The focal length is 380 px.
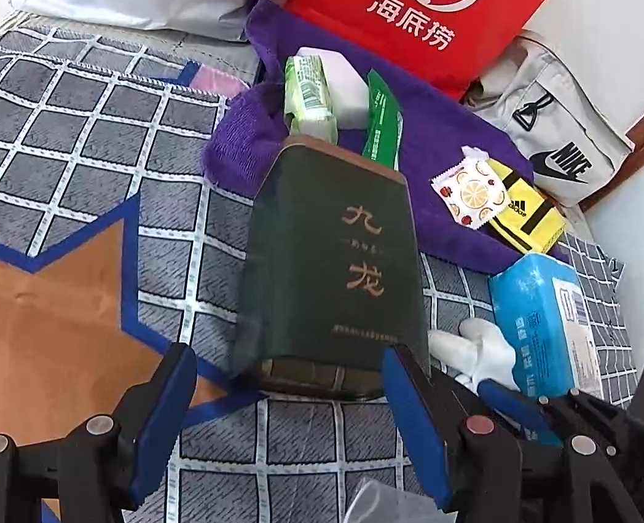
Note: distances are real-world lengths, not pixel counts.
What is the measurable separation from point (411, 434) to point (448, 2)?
1.251 ft

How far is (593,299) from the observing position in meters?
0.449

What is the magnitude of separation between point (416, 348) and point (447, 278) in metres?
0.144

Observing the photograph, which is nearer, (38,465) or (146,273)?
(38,465)

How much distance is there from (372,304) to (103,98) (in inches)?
8.69

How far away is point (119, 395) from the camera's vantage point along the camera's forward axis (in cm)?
14.4

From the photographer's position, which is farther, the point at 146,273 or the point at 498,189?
the point at 498,189

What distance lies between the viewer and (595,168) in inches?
18.46

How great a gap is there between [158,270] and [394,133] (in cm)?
22.0

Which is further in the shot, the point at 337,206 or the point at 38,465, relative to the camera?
the point at 337,206

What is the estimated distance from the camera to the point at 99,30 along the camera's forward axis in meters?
0.235

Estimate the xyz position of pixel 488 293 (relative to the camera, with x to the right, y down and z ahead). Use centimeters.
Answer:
(14.7, 2.8, 31.0)

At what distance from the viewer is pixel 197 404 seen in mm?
161

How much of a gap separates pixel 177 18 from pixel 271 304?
10.10 inches

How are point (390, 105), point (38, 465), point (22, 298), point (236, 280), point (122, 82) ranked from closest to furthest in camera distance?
point (38, 465), point (22, 298), point (236, 280), point (122, 82), point (390, 105)

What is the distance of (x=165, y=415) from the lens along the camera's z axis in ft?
0.271

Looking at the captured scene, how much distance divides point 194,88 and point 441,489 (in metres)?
0.289

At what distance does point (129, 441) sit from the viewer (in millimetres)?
67

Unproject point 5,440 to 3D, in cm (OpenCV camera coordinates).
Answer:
(-7.1, 4.2, 5.6)

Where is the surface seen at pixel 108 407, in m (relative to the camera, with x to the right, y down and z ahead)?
(-0.093, 0.066, 0.139)

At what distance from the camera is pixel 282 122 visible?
0.744 ft

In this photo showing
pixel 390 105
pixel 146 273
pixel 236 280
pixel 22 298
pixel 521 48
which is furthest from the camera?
pixel 521 48

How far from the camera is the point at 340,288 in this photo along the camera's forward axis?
6.07 inches
